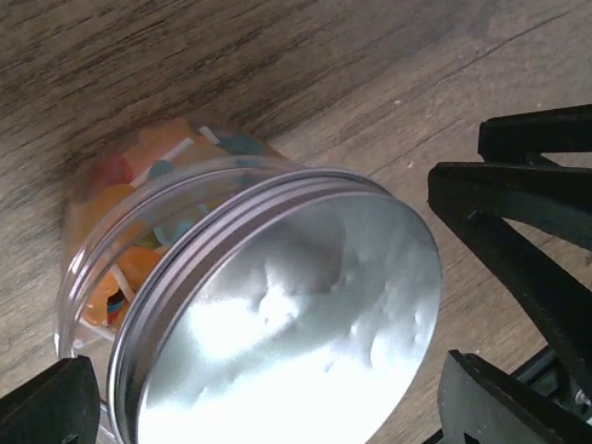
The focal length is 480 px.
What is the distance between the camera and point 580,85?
22.9cm

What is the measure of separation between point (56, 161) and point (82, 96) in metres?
0.021

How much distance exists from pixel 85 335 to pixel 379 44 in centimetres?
13.6

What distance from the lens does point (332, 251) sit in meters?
0.097

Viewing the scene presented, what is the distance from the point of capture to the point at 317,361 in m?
0.105

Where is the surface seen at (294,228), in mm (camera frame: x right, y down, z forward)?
(0, 1, 90)

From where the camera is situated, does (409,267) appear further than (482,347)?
No

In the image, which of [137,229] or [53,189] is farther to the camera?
[53,189]

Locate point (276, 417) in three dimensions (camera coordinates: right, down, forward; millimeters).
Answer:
(-4, 43, 104)

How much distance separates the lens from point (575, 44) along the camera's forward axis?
21.7 centimetres

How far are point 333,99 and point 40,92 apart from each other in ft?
0.315

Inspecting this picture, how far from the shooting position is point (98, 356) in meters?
0.105

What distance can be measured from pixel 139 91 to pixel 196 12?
2.9 cm

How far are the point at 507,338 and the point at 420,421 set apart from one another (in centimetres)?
6.9

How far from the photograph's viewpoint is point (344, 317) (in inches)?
4.14

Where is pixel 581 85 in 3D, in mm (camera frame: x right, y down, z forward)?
(135, -65, 230)

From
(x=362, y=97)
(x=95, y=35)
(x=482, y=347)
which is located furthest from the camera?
(x=482, y=347)

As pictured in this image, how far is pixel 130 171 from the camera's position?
0.123 m

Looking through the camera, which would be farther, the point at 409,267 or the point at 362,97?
the point at 362,97

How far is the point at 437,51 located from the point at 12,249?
0.166m

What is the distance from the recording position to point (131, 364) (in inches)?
3.42

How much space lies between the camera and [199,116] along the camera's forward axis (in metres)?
0.151

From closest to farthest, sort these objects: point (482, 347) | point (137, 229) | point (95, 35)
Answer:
point (137, 229), point (95, 35), point (482, 347)
